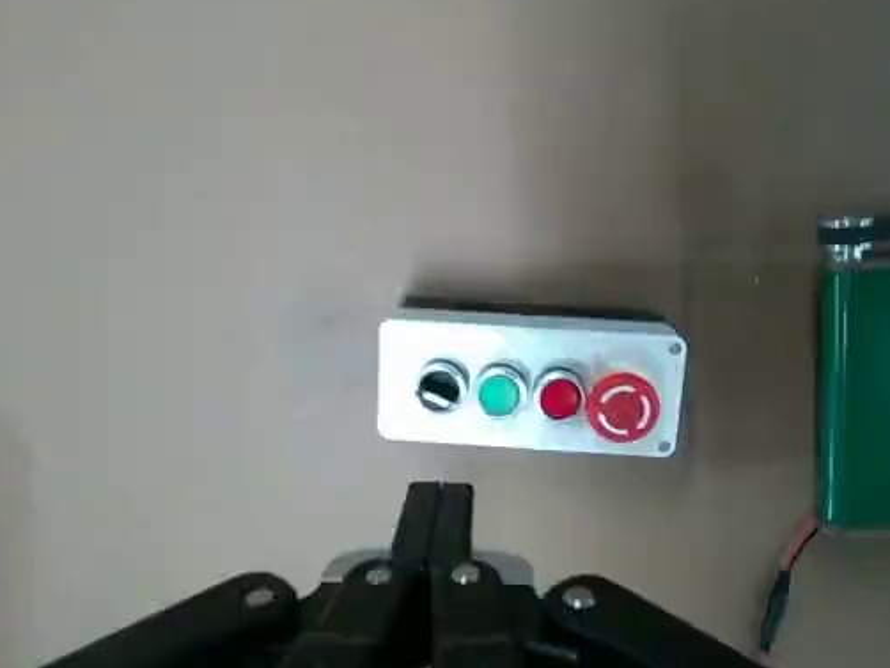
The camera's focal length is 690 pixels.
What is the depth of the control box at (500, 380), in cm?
38.5
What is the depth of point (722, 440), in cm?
45.7
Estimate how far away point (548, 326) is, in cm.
38.4
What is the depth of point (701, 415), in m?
0.45
